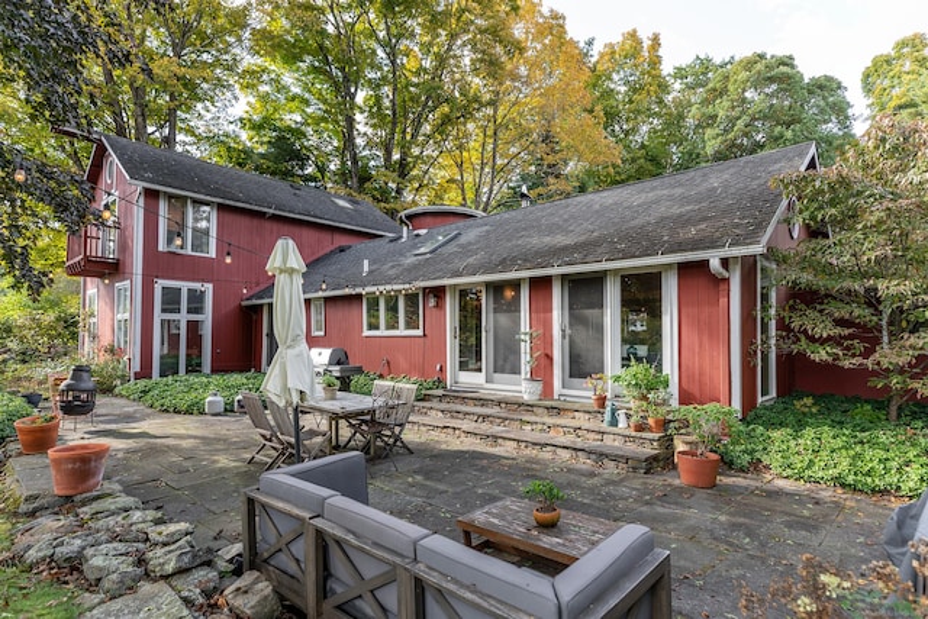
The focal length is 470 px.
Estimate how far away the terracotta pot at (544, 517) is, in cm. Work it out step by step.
Edge pixels: (532, 516), (561, 516)
True span ≈ 18.8 cm
Span in the image = 561 − 532 = 29 px
Depth = focal length × true span / span in the image = 470 × 18.8 / 29 = 304.7 cm
